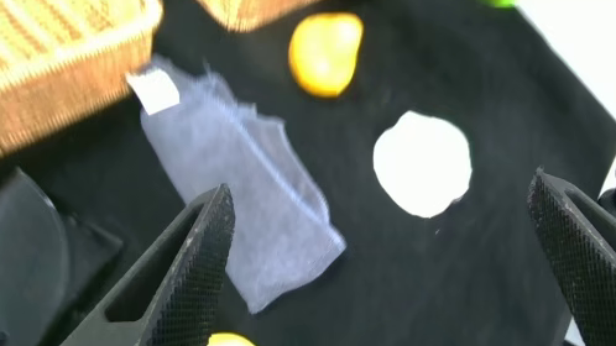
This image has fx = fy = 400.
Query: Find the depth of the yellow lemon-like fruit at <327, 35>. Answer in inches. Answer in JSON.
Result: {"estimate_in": 14.8}
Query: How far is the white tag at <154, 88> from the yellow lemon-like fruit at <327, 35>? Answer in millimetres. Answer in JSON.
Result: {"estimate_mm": 164}
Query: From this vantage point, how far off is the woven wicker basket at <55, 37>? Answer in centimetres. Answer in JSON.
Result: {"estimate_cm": 29.9}
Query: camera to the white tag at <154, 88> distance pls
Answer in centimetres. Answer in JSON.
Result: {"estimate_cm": 29.7}
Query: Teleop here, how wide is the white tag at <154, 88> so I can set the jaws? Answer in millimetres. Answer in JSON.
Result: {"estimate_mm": 28}
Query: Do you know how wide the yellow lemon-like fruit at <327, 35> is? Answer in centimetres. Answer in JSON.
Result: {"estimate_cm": 6.6}
